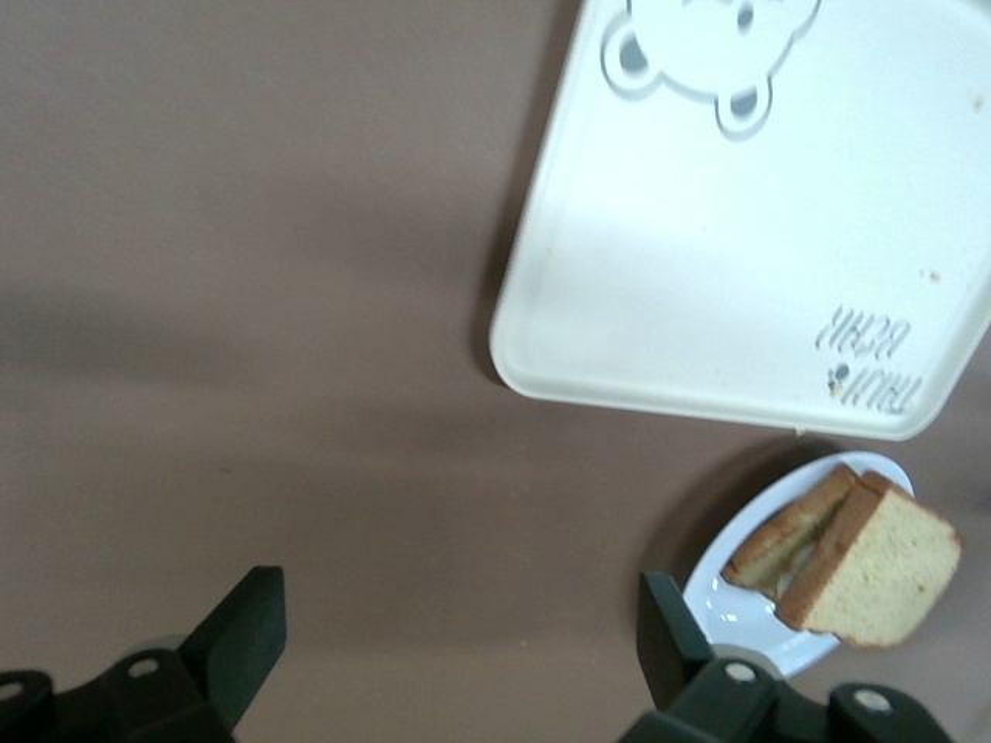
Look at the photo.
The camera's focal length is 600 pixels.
1. Check whether the slice located at (886, 558) sits less than 100 mm away from the jaw tips. True or false?
false
2. Current distance from fingertips to the plate located at (734, 618)?
Roughly 377 mm.
